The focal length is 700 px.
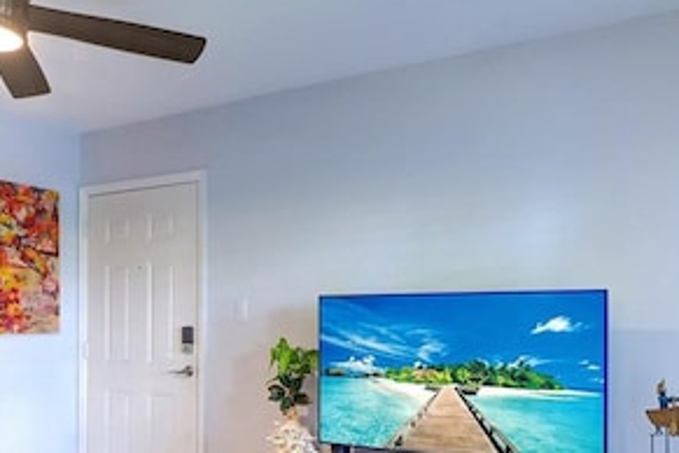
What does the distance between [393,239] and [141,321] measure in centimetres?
159

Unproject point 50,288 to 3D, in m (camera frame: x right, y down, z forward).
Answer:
(-1.72, 0.36, 4.00)

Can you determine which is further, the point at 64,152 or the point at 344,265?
the point at 64,152

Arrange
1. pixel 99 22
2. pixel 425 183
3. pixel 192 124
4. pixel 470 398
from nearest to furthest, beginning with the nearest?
pixel 99 22 < pixel 470 398 < pixel 425 183 < pixel 192 124

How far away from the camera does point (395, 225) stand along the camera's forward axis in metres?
3.41

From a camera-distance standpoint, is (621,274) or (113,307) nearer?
(621,274)

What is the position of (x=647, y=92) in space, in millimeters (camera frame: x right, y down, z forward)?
(1181, -498, 3033)

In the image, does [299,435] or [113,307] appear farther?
[113,307]

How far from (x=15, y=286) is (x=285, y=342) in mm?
1654

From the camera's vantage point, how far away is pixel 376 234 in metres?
3.45

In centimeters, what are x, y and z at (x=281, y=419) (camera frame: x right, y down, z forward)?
(-30, 98, 348)

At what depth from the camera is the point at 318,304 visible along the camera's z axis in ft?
11.1

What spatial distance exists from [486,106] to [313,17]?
2.89 feet

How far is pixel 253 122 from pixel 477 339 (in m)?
1.71

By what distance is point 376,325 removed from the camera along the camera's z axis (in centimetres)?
310

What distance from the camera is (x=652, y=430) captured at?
9.30ft

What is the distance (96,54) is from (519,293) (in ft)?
6.76

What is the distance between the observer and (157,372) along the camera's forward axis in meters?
3.89

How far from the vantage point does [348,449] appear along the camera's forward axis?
3165mm

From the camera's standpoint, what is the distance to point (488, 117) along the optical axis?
3.28m

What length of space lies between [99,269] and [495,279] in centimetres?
235

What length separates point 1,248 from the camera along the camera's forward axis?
3.73 m

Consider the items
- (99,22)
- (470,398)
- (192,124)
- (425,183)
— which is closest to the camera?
(99,22)
